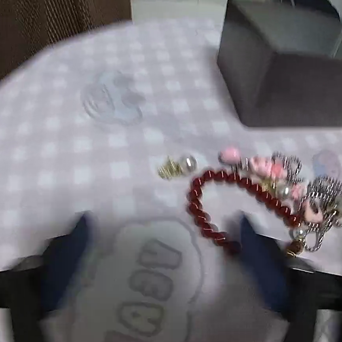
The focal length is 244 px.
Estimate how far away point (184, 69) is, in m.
0.209
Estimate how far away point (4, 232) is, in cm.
11.8
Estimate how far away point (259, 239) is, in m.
0.095
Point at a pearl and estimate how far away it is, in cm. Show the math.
Position in the image: (177, 167)
Endpoints: (157, 170), (197, 162)
Size in pixels = sqrt((197 - 157)^2 + (170 - 162)^2) = 41 px
True size ≈ 2.4 cm
Distance from the camera = focal length * true size / size in pixels = 244 * 2.4 / 41 = 14.3 cm
